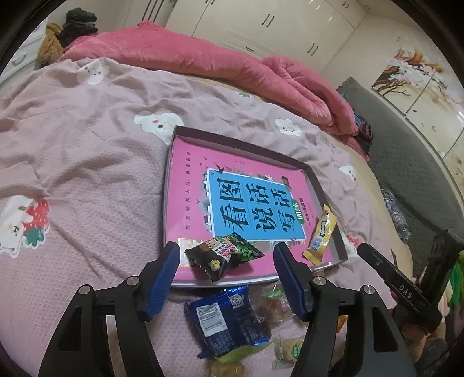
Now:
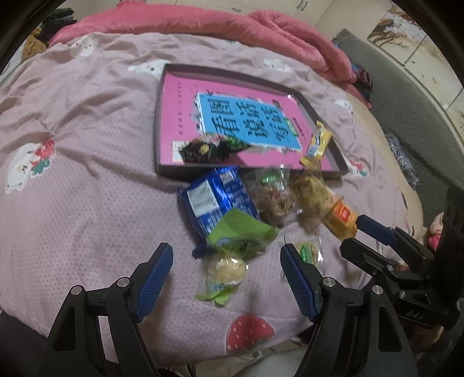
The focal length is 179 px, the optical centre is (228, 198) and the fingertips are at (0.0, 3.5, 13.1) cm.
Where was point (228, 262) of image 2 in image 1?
[231, 368]
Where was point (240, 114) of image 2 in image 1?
[250, 200]
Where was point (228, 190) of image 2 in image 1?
[237, 315]
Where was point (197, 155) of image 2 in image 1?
[207, 270]
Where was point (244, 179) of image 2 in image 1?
[250, 294]
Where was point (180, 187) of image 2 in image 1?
[188, 300]
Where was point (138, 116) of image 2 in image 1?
[141, 200]
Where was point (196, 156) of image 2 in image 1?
[206, 272]
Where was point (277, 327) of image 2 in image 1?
out of view
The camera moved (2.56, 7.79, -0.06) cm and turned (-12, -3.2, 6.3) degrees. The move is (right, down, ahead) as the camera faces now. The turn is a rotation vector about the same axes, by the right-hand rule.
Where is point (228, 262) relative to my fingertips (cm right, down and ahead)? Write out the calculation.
Match in image 1: (231, 368)
Lens distortion: too large to triangulate
Estimated depth ≈ 14.1 cm
Right of the camera ≈ 0.0 cm
Down from the camera ≈ 5.3 cm
Offset = (right, down, depth) - fingertips = (0.0, 5.3, 14.1) - (0.0, 3.5, 13.1) = (0.0, 1.8, 1.0) cm
Between the fingers? no
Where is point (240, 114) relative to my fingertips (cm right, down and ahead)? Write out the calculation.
Match in image 1: (250, 200)
Lens distortion: too large to triangulate
Estimated depth ≈ 26.6 cm
Right of the camera ≈ 1.9 cm
Down from the camera ≈ -13.6 cm
Offset = (right, down, depth) - fingertips = (1.9, -13.6, 26.6) - (0.0, 3.5, 13.1) = (1.9, -17.1, 13.5) cm
Between the fingers? no
